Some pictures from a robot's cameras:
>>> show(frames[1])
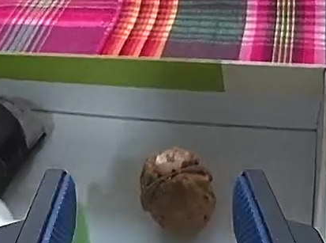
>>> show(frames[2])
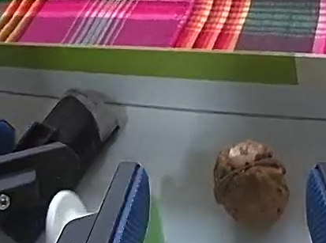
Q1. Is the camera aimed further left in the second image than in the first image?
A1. Yes.

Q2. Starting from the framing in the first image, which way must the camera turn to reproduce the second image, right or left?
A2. Left.

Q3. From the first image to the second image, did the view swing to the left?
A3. Yes.

